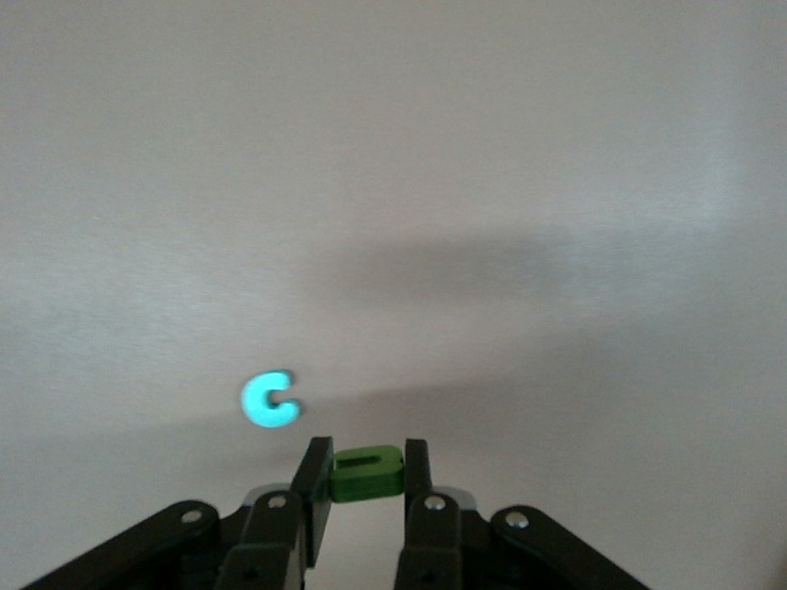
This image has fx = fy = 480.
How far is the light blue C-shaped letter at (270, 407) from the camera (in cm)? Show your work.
True size ≈ 2.4 cm
Edge pixels: (260, 375), (277, 427)
Size in pixels = √((277 - 260)² + (427 - 375)²) = 55 px
Distance from the camera = focal length · true size / size in pixels = 480 · 2.4 / 55 = 20.9 cm
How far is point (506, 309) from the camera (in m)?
0.231
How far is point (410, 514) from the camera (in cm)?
11.5
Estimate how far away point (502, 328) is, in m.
0.231
